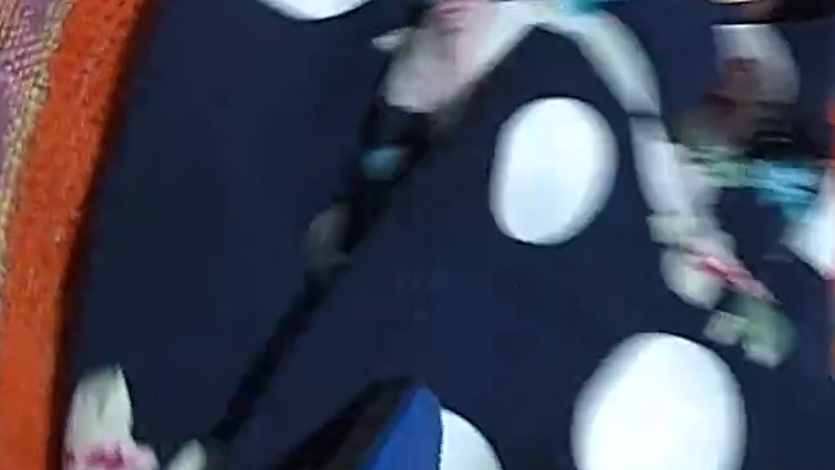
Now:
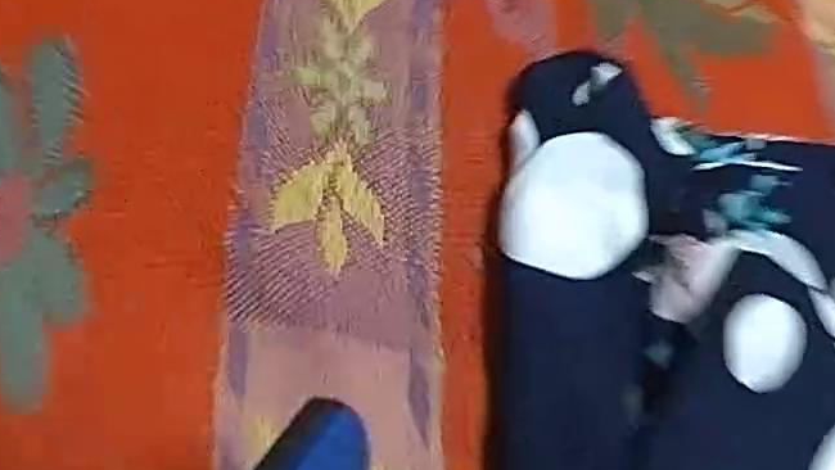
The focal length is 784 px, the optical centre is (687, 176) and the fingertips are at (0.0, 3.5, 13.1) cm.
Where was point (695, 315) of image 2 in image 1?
[453, 105]
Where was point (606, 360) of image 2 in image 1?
[297, 155]
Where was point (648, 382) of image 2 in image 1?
[355, 202]
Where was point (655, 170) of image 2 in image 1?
out of view
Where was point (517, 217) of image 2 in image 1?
out of view
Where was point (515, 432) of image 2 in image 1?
[114, 234]
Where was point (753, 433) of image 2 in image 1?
[503, 322]
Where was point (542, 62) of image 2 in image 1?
out of view
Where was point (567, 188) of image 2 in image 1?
out of view
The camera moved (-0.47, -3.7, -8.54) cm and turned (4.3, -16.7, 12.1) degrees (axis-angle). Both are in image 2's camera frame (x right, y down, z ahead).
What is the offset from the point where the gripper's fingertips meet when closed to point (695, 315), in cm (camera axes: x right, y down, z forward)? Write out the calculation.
In image 1: (453, 105)
Lens distortion: small
Corrected for the turn = (453, 105) rotated by (-4.3, 16.7, -12.1) degrees = (684, 191)
Disparity in y = 191 - 315 = -124 px
Pixels from centre = 191 - 176 = 15 px
Depth = (focal length * move down - pixels from centre * move ahead) / disparity = (784 * (-3.7) - 15 * (-8.54)) / (-124) = (-2900.8 - (-128.1)) / (-124) = -2772.7 / (-124) = 22.4 cm
Right of the camera = (x - centre x) * depth / focal length = (695 - 687) * 22.4 / 784 = 0.2 cm
Down from the camera = (y - centre y) * depth / focal length = (315 - 176) * 22.4 / 784 = 4.0 cm
Offset = (right, down, depth) - fingertips = (0.2, 4.0, 22.4) - (0.0, 3.5, 13.1) = (0.2, 0.5, 9.3) cm
Between the fingers? no
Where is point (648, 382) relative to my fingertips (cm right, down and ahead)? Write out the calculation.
In image 1: (355, 202)
Lens distortion: noticeable, but triangulation still works here
Corrected for the turn = (355, 202) rotated by (-4.3, 16.7, -12.1) degrees = (616, 299)
Disparity in y = 299 - 382 = -83 px
Pixels from centre = 299 - 176 = 123 px
Depth = (focal length * move down - pixels from centre * move ahead) / disparity = (784 * (-3.7) - 123 * (-8.54)) / (-83) = (-2900.8 - (-1050.42)) / (-83) = -1850.38 / (-83) = 22.3 cm
Right of the camera ~ -1.2 cm
Down from the camera ~ 6.0 cm
Offset = (right, down, depth) - fingertips = (-1.2, 6.0, 22.3) - (0.0, 3.5, 13.1) = (-1.2, 2.5, 9.2) cm
Between the fingers? no
